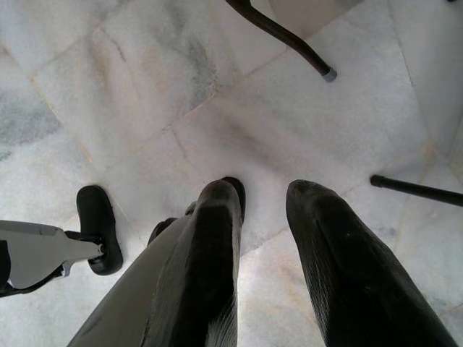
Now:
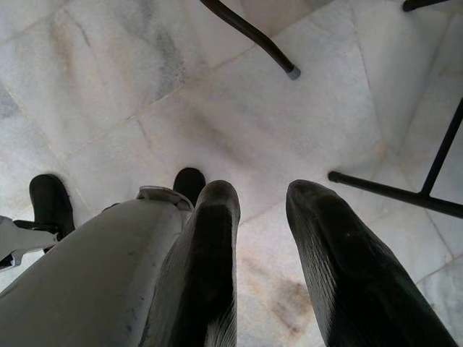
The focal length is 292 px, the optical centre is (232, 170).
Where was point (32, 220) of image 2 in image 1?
[79, 230]
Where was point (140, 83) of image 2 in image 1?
[174, 94]
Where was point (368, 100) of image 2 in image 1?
[411, 98]
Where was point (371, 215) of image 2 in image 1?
[419, 220]
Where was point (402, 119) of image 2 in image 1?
[450, 117]
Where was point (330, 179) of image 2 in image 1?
[372, 184]
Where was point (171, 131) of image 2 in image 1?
[206, 141]
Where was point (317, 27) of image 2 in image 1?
[352, 26]
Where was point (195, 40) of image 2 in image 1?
[227, 48]
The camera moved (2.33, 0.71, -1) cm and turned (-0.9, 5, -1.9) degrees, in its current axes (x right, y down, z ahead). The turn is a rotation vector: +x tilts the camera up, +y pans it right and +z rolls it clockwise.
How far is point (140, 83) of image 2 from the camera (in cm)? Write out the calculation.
In image 1: (174, 94)
Lens distortion: small
With the camera's turn undone = (174, 94) rotated by (0.9, -5, 1.9) degrees = (149, 85)
Parallax in x = 149 - 140 = 9 px, too small to triangulate
Depth by eye ~ 63.8 cm
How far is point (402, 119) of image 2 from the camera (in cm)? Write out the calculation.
In image 1: (450, 117)
Lens distortion: small
With the camera's turn undone = (450, 117) rotated by (0.9, -5, 1.9) degrees = (415, 122)
Parallax in x = 415 - 402 = 13 px
Pixels from centre = 415 - 232 = 183 px
Depth = (focal length * move right - pixels from centre * move ahead) / parallax = (292 * 2.33 - 183 * (-1)) / 13 = (680.36 - (-183)) / 13 = 863.36 / 13 = 66.4 cm
